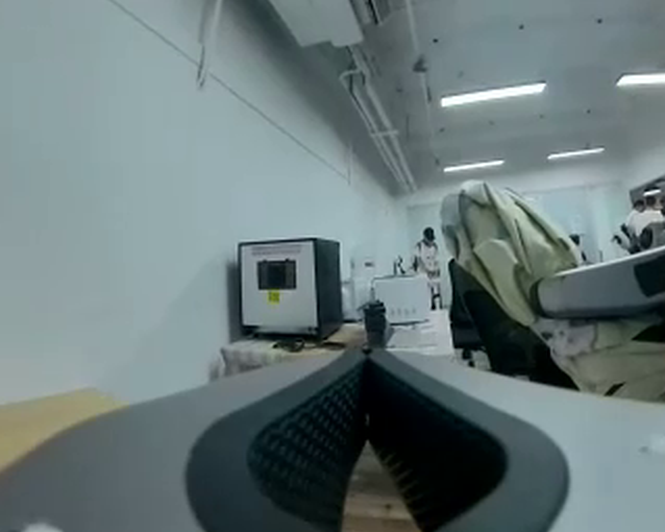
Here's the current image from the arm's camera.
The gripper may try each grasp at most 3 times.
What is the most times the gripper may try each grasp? 3 times
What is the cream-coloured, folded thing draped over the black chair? It is a piece of clothing or cloth, likely a jacket.
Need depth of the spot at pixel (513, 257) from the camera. 0.19 metres
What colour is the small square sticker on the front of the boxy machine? The sticker is yellow.
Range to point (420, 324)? 1.65 metres
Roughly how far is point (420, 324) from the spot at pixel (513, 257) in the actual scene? 1.53 metres
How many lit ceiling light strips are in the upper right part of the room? Four
